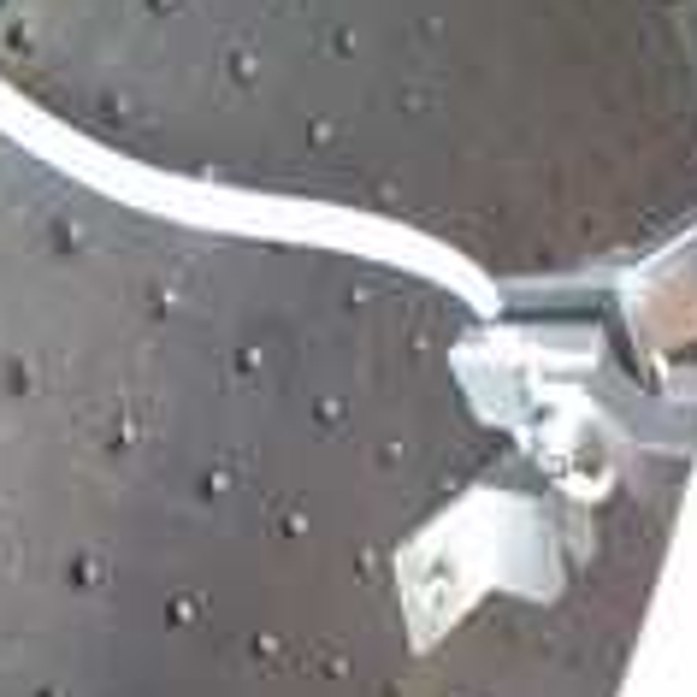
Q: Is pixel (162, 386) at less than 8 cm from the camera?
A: No.
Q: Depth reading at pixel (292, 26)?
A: Roughly 16.8 cm.
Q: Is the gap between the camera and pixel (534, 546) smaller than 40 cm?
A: Yes.
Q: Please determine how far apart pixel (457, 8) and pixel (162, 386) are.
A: Roughly 14.1 cm.
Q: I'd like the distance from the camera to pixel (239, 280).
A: Roughly 15.9 cm.
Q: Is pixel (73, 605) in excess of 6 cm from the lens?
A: Yes.
